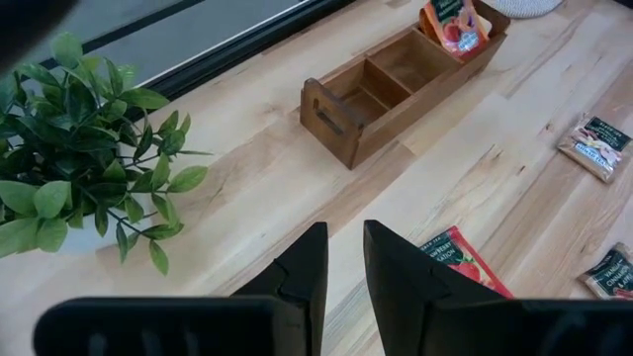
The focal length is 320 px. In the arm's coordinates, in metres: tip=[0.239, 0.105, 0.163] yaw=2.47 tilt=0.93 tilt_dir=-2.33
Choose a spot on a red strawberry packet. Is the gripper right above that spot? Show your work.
Red strawberry packet: pixel (449, 248)
Going straight down, the gripper lands at: (308, 323)
Error right in the picture: about 0.124 m
Error up in the picture: about 0.061 m
Picture right, in the arm's axes = (cos(yaw), sin(yaw)) = (cos(2.47), sin(2.47)) = (-0.783, 0.622)
Picture up, in the arm's axes = (-sin(yaw), cos(yaw)) = (-0.622, -0.783)
Move = error right * picture right + error up * picture up = 0.124 * (-0.783, 0.622) + 0.061 * (-0.622, -0.783) = (-0.135, 0.029) m
New position = tip + move = (0.239, 0.105) + (-0.135, 0.029) = (0.104, 0.134) m
Length of the move = sqrt((-0.135)^2 + 0.029^2) = 0.138 m
Lined up (within 0.02 m)? 0.138 >= 0.02, so no
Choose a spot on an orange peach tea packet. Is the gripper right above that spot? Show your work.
Orange peach tea packet: pixel (451, 16)
Going straight down, the gripper lands at: (308, 323)
Error right in the picture: about 0.147 m
Error up in the picture: about 0.299 m
Picture right, in the arm's axes = (cos(yaw), sin(yaw)) = (cos(2.47), sin(2.47)) = (-0.783, 0.622)
Picture up, in the arm's axes = (-sin(yaw), cos(yaw)) = (-0.622, -0.783)
Move = error right * picture right + error up * picture up = 0.147 * (-0.783, 0.622) + 0.299 * (-0.622, -0.783) = (-0.301, -0.143) m
New position = tip + move = (0.239, 0.105) + (-0.301, -0.143) = (-0.062, -0.038) m
Length of the move = sqrt((-0.301)^2 + (-0.143)^2) = 0.333 m
Lined up (within 0.02 m)? 0.333 >= 0.02, so no
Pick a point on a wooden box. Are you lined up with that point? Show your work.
Wooden box: pixel (363, 103)
Going straight down, the gripper lands at: (308, 323)
Error right in the picture: about 0.056 m
Error up in the picture: about 0.219 m
Picture right, in the arm's axes = (cos(yaw), sin(yaw)) = (cos(2.47), sin(2.47)) = (-0.783, 0.622)
Picture up, in the arm's axes = (-sin(yaw), cos(yaw)) = (-0.622, -0.783)
Move = error right * picture right + error up * picture up = 0.056 * (-0.783, 0.622) + 0.219 * (-0.622, -0.783) = (-0.180, -0.137) m
New position = tip + move = (0.239, 0.105) + (-0.180, -0.137) = (0.059, -0.032) m
Length of the move = sqrt((-0.180)^2 + (-0.137)^2) = 0.226 m
Lined up (within 0.02 m)? 0.226 >= 0.02, so no
